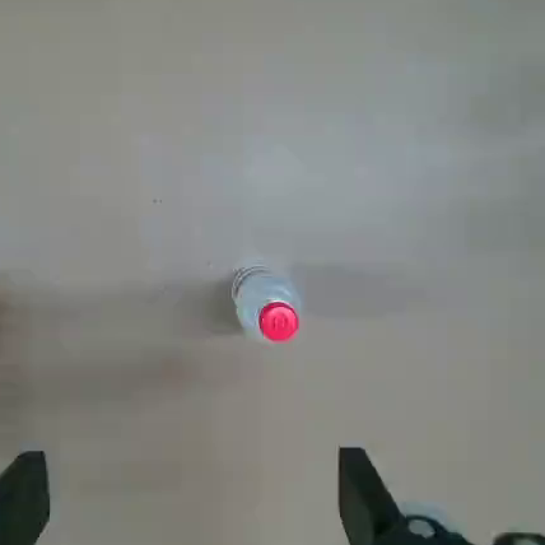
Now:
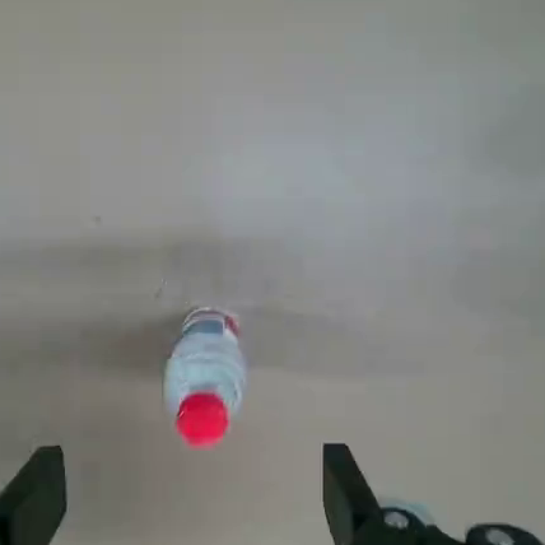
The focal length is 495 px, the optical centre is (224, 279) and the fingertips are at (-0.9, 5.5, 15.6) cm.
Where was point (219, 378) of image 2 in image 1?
[285, 296]
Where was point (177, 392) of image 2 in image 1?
[251, 311]
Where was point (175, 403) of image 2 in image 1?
[251, 319]
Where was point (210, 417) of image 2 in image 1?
[284, 317]
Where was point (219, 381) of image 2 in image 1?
[286, 297]
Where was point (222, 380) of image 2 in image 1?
[287, 297]
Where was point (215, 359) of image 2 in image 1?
[276, 284]
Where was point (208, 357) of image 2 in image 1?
[270, 287]
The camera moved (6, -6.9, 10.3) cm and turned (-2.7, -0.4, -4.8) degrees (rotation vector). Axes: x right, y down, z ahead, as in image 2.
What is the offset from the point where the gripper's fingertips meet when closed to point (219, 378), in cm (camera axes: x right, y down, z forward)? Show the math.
Same point in image 1: (285, 296)
Lens distortion: small
Without the rotation = (285, 296) rotated by (2.7, 0.4, 4.8) degrees = (288, 278)
Parallax in y = 278 - 378 = -100 px
Pixels from centre = 278 - 279 = -1 px
Depth = (focal length · move down - pixels from centre · move ahead) / parallax = (495 · (-6.9) - (-1) · 10.3) / (-100) = (-3415.5 - (-10.3)) / (-100) = -3405.2 / (-100) = 34.1 cm
Right of the camera = (x - centre x) · depth / focal length = (219 - 224) · 34.1 / 495 = -0.3 cm
Down from the camera = (y - centre y) · depth / focal length = (378 - 279) · 34.1 / 495 = 6.8 cm
Offset = (right, down, depth) - fingertips = (-0.3, 6.8, 34.1) - (-0.9, 5.5, 15.6) = (0.6, 1.3, 18.5) cm
Is that point where the fingertips would close? no
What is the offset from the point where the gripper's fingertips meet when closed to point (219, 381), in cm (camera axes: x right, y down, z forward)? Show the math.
Same point in image 1: (286, 297)
Lens distortion: small
Without the rotation = (286, 297) rotated by (2.7, 0.4, 4.8) degrees = (289, 279)
Parallax in y = 279 - 381 = -102 px
Pixels from centre = 279 - 279 = 0 px
Depth = (focal length · move down - pixels from centre · move ahead) / parallax = (495 · (-6.9) - 0 · 10.3) / (-102) = (-3415.5 - 0) / (-102) = -3415.5 / (-102) = 33.5 cm
Right of the camera = (x - centre x) · depth / focal length = (219 - 224) · 33.5 / 495 = -0.3 cm
Down from the camera = (y - centre y) · depth / focal length = (381 - 279) · 33.5 / 495 = 6.9 cm
Offset = (right, down, depth) - fingertips = (-0.3, 6.9, 33.5) - (-0.9, 5.5, 15.6) = (0.6, 1.4, 17.9) cm
Is that point where the fingertips would close? no
